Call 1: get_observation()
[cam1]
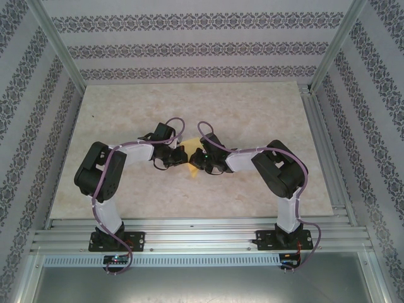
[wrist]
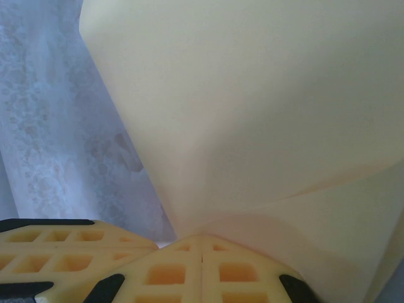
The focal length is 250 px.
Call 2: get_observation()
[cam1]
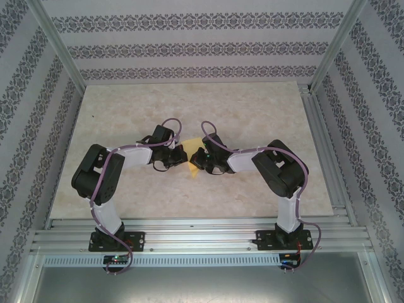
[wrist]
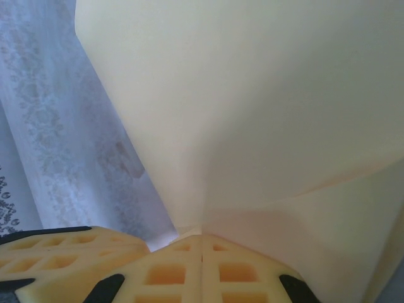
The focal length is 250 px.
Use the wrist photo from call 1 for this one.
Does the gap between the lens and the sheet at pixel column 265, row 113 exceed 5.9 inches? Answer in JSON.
{"estimate": false}
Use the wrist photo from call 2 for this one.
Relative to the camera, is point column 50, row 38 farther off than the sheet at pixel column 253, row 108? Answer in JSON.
{"estimate": true}
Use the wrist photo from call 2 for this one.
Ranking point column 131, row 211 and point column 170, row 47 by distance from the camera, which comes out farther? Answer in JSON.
{"estimate": "point column 131, row 211"}
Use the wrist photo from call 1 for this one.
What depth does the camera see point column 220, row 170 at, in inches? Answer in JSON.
{"estimate_in": 3.1}
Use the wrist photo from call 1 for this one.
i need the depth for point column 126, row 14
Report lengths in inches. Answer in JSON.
{"estimate_in": 3.9}
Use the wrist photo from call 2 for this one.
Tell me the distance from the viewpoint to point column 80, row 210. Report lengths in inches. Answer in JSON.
{"estimate_in": 9.1}
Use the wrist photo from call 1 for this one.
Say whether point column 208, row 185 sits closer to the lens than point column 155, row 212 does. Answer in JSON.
{"estimate": true}
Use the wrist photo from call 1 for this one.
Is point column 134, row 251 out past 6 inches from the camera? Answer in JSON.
{"estimate": false}
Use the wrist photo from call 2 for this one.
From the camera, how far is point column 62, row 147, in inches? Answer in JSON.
{"estimate_in": 8.6}
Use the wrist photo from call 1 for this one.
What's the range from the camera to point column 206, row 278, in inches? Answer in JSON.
{"estimate_in": 2.4}
